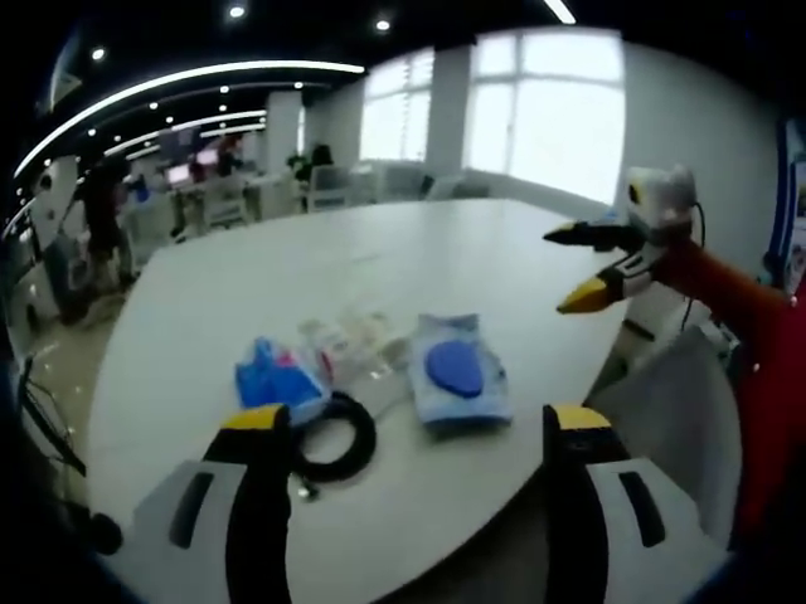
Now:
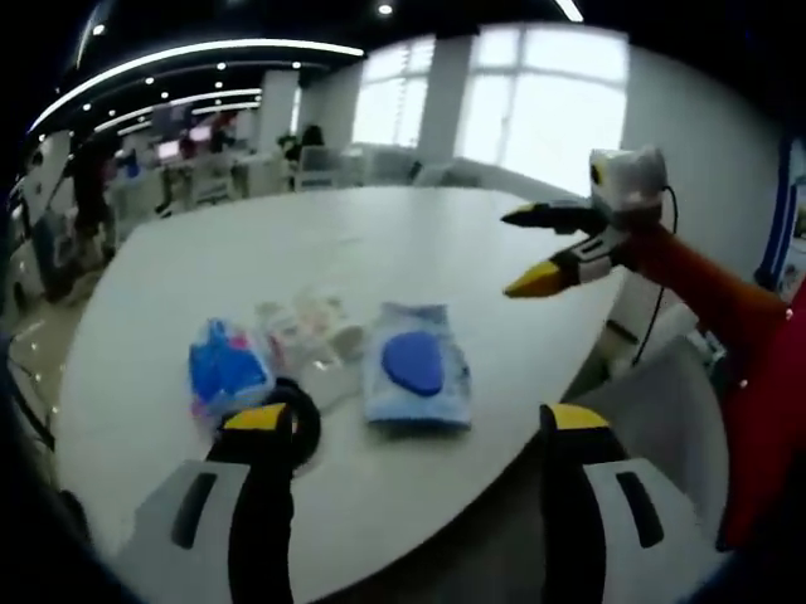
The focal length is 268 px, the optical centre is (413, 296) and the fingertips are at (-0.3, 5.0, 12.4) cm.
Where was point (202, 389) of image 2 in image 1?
[254, 406]
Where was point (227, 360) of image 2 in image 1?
[279, 377]
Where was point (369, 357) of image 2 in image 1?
[414, 366]
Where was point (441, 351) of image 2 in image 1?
[478, 357]
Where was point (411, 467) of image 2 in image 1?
[461, 462]
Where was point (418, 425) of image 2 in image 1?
[466, 423]
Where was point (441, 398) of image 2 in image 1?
[483, 398]
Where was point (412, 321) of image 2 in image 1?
[449, 331]
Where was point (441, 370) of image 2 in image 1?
[480, 374]
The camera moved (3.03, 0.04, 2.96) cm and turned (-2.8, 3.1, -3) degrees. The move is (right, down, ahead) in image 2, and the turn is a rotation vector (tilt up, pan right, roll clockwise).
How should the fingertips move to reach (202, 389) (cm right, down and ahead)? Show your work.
Same point in image 1: (254, 406)
Lens distortion: too large to triangulate
Depth: about 20.7 cm
Right of the camera: about -22.7 cm
Down from the camera: about 10.0 cm
From the fingertips = (right, down, depth) - fingertips = (-22.7, 10.0, 20.7) - (-0.3, 5.0, 12.4) = (-22.4, 5.0, 8.3) cm
Between the fingers? no
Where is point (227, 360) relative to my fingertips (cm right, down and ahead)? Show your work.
Same point in image 1: (279, 377)
Lens distortion: too large to triangulate
Depth: about 23.3 cm
Right of the camera: about -20.3 cm
Down from the camera: about 7.0 cm
From the fingertips = (right, down, depth) - fingertips = (-20.3, 7.0, 23.3) - (-0.3, 5.0, 12.4) = (-20.0, 2.0, 10.9) cm
Between the fingers? no
